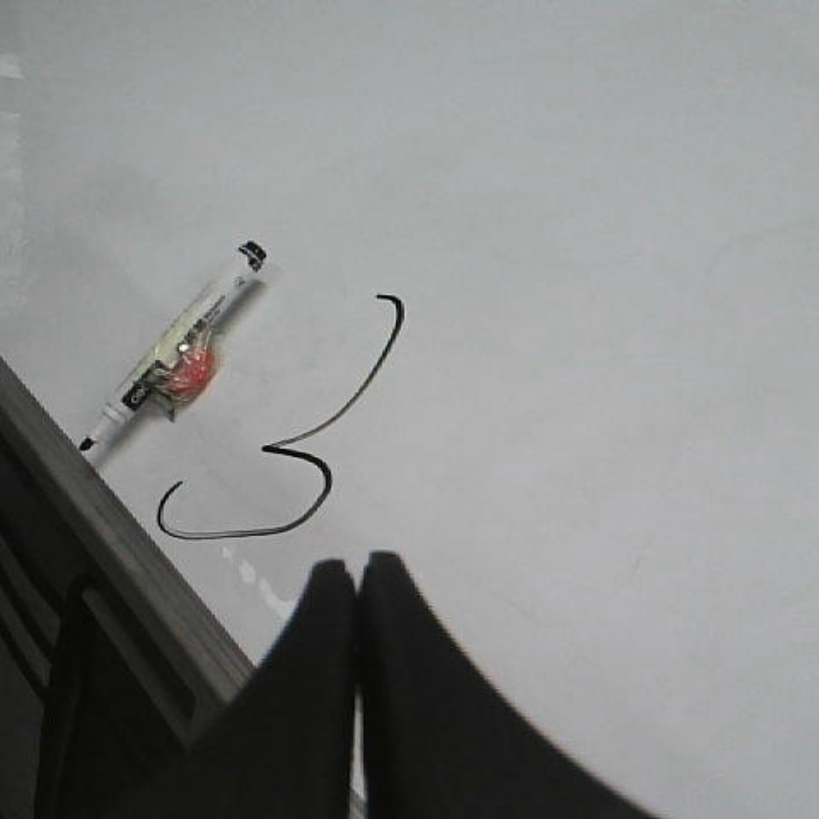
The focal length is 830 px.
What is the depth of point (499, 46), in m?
0.490
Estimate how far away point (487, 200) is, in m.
0.432
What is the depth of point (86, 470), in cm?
43.7
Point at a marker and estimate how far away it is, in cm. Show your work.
Location: (220, 294)
Edge pixels: (80, 449), (262, 247)
Span in pixels = sqrt((262 - 80)**2 + (449 - 247)**2) = 272 px
Actual span ~ 14.1 cm
Depth = focal length * actual span / span in pixels = 830 * 14.1 / 272 = 43.0 cm
